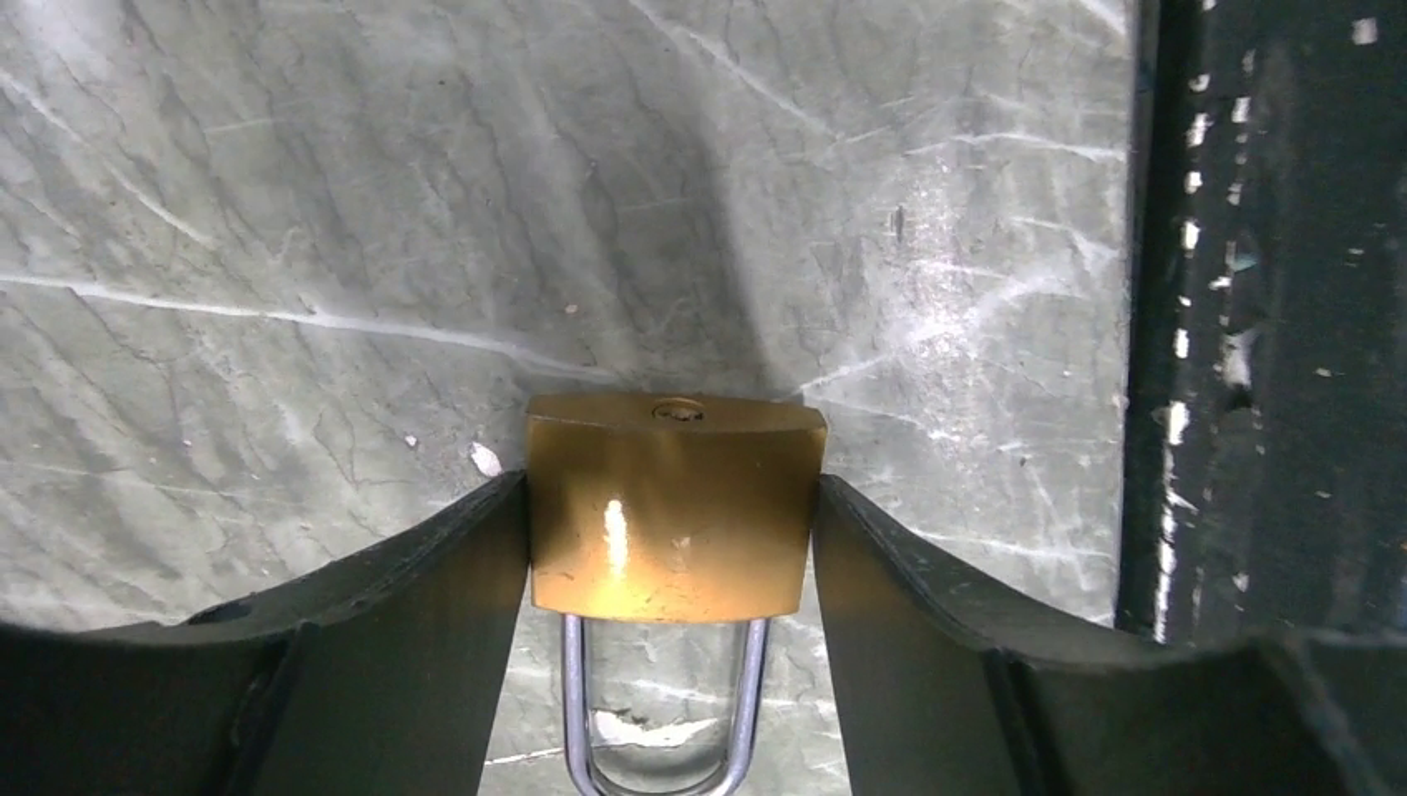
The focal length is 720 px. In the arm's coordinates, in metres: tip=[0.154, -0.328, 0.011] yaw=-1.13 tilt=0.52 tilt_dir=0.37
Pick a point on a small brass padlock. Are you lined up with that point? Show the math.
Small brass padlock: at (672, 508)
Spot straight below the gripper: (672, 486)
Gap right in the picture ≈ 0.000 m
Gap up in the picture ≈ 0.003 m
Picture right, in the arm's axes = (cos(yaw), sin(yaw)) = (cos(-1.13), sin(-1.13)) = (0.427, -0.904)
Picture up, in the arm's axes = (-sin(yaw), cos(yaw)) = (0.904, 0.427)
Move = gap right · picture right + gap up · picture up = 0.000 · (0.427, -0.904) + 0.003 · (0.904, 0.427) = (0.003, 0.001) m
Target = tip + move = (0.154, -0.328) + (0.003, 0.001) = (0.157, -0.327) m
Distance to move = √(0.003² + 0.001²) = 0.003 m
Lined up (within 0.02 m)? 0.003 < 0.02, so yes
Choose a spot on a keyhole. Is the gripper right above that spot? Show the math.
Keyhole: at (676, 407)
Spot straight below the gripper: (672, 486)
Gap right in the picture ≈ 0.001 m
Gap up in the picture ≈ 0.018 m
Picture right, in the arm's axes = (cos(yaw), sin(yaw)) = (cos(-1.13), sin(-1.13)) = (0.427, -0.904)
Picture up, in the arm's axes = (-sin(yaw), cos(yaw)) = (0.904, 0.427)
Move = gap right · picture right + gap up · picture up = 0.001 · (0.427, -0.904) + 0.018 · (0.904, 0.427) = (0.017, 0.007) m
Target = tip + move = (0.154, -0.328) + (0.017, 0.007) = (0.171, -0.321) m
Distance to move = √(0.017² + 0.007²) = 0.018 m
Lined up (within 0.02 m)? 0.018 < 0.02, so yes
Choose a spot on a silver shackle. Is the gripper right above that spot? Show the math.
Silver shackle: at (664, 730)
Spot straight below the gripper: (672, 486)
Gap right in the picture ≈ -0.002 m
Gap up in the picture ≈ -0.074 m
Picture right, in the arm's axes = (cos(yaw), sin(yaw)) = (cos(-1.13), sin(-1.13)) = (0.427, -0.904)
Picture up, in the arm's axes = (-sin(yaw), cos(yaw)) = (0.904, 0.427)
Move = gap right · picture right + gap up · picture up = -0.002 · (0.427, -0.904) + (-0.074) · (0.904, 0.427) = (-0.068, -0.030) m
Target = tip + move = (0.154, -0.328) + (-0.068, -0.030) = (0.086, -0.358) m
Distance to move = √((-0.068)² + (-0.030)²) = 0.074 m
Lined up (within 0.02 m)? 0.074 ≥ 0.02, so no
